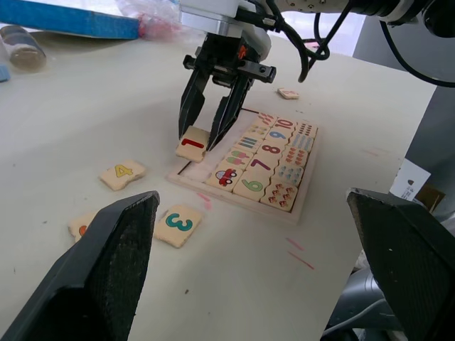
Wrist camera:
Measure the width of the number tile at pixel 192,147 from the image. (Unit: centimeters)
2.5 centimeters wide.
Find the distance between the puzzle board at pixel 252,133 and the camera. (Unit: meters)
It's roughly 0.350 meters from the lens.
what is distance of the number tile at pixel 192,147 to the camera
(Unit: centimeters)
Its depth is about 27.3 centimeters.
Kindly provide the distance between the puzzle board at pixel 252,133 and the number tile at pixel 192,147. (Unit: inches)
About 4.1 inches.
